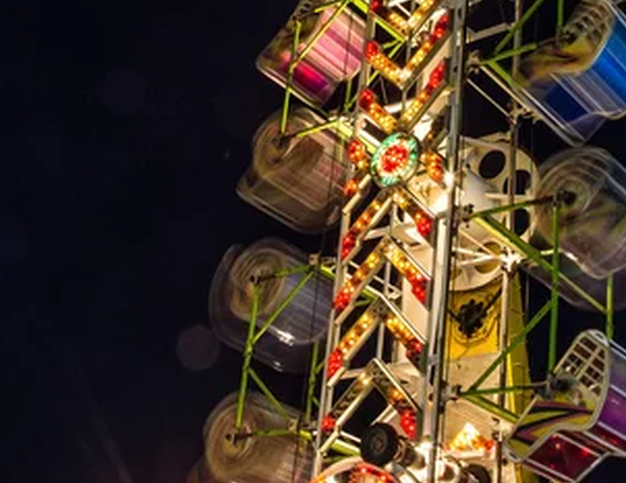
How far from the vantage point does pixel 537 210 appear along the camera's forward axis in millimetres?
11846

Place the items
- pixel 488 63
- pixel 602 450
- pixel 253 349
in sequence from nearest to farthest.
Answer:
pixel 602 450 < pixel 488 63 < pixel 253 349

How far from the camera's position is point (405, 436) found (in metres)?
10.9

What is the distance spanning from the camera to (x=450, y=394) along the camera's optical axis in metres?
11.3

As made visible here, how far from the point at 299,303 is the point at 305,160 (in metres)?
1.83

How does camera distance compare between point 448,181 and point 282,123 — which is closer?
point 448,181

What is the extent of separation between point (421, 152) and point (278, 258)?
272cm

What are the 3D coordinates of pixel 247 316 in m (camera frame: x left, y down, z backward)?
(0.83, 0.94, -13.81)

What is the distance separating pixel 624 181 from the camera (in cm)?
1120

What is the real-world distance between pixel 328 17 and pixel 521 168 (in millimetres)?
3218

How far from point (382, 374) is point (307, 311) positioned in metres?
2.86

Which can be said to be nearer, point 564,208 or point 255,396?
point 564,208

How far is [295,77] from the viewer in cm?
1446

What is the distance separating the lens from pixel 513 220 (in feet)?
43.0

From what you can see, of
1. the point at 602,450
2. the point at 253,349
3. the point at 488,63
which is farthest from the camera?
the point at 253,349

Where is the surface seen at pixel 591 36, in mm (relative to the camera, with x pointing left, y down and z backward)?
(-2875, -2136, -11574)

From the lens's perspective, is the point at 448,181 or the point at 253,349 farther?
the point at 253,349

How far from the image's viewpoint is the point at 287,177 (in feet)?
44.9

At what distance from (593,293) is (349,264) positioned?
105 inches

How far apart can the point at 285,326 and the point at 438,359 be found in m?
3.90

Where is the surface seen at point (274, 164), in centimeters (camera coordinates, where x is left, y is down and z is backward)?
(48, -97, -1369)

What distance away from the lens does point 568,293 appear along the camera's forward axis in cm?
1195

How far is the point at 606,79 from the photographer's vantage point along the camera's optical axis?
11694 millimetres
